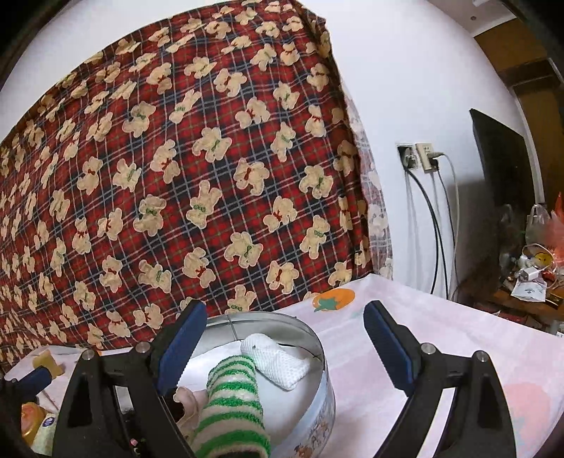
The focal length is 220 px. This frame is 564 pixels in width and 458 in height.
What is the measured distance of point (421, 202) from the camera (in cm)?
53.2

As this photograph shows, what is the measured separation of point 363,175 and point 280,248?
23.0 cm

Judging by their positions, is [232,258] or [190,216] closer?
[190,216]

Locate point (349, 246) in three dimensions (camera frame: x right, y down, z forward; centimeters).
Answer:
(14.7, 0.7, 47.2)

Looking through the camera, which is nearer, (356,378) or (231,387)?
(231,387)

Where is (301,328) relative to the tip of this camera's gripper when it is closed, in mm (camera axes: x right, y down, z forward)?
(19, 66, 118)

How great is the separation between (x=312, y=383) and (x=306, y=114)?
19.18 inches

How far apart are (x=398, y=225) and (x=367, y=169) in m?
0.199

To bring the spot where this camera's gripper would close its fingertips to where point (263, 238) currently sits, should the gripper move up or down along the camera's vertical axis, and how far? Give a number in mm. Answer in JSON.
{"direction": "up", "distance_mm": 45}

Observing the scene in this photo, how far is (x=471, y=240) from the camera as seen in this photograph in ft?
1.990

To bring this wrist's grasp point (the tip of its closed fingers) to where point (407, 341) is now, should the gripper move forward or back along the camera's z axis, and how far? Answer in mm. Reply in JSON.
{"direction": "back", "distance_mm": 57}

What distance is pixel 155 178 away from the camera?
1.086 feet

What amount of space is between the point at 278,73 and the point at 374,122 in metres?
0.284

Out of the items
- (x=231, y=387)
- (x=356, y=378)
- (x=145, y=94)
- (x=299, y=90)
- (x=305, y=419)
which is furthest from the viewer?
(x=299, y=90)

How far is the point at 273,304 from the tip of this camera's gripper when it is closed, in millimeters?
336

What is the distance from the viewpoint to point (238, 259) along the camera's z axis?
0.416 m

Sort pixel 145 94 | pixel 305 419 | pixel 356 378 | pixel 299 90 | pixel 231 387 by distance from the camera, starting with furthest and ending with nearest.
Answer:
pixel 299 90
pixel 145 94
pixel 356 378
pixel 231 387
pixel 305 419

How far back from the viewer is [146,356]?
0.208 ft

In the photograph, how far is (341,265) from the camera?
0.471 metres

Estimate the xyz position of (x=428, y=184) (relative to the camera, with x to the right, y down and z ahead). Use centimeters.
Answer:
(43.6, -17.9, 53.6)

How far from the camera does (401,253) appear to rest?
20.86 inches

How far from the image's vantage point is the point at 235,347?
1.020 ft

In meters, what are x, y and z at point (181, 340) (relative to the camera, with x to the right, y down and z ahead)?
(-0.045, 0.043, 0.080)

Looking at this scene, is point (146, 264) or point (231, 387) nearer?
point (231, 387)

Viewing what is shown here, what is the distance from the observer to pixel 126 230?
12.90 inches

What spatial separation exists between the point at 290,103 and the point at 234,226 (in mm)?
300

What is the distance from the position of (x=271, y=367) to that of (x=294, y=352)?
53mm
